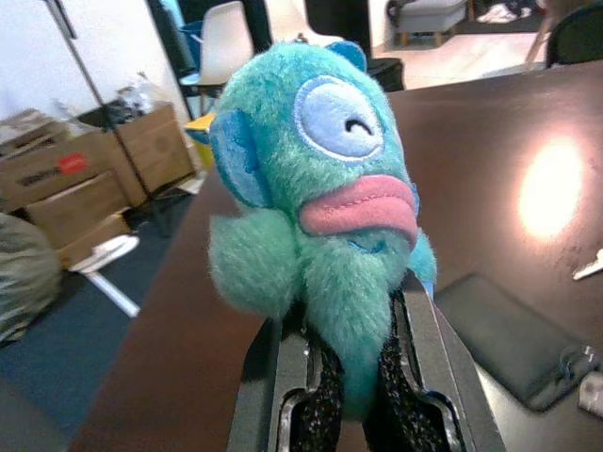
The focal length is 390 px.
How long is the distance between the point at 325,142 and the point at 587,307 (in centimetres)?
27.6

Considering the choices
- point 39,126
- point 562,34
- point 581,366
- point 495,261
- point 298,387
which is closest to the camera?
point 298,387

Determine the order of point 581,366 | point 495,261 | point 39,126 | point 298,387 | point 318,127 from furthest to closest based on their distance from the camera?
point 39,126
point 495,261
point 581,366
point 318,127
point 298,387

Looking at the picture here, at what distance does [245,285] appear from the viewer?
0.075m

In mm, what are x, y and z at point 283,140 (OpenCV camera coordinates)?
(-5, -20, 89)

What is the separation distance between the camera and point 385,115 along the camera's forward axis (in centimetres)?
10.2

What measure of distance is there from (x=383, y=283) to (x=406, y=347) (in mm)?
13

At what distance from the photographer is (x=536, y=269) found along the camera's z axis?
312mm

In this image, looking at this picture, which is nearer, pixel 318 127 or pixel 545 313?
pixel 318 127

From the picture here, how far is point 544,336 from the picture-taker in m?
0.260

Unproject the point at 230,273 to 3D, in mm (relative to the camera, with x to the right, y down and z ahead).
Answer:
(-15, 9, 76)

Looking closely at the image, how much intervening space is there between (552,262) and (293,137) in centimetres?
31.0

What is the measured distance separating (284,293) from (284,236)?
1.3 cm

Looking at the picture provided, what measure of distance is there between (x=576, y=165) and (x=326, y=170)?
1.460 ft

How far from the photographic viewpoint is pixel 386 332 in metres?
0.072

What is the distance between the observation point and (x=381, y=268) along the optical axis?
80mm

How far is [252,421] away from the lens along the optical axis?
0.205ft

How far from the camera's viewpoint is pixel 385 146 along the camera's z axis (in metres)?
0.095

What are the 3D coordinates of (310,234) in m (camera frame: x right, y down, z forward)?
(0.001, 0.002, 0.086)

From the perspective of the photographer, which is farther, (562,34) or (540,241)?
(562,34)

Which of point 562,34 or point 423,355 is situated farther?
point 562,34

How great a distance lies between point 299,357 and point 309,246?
2.3cm

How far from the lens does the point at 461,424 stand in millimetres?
60
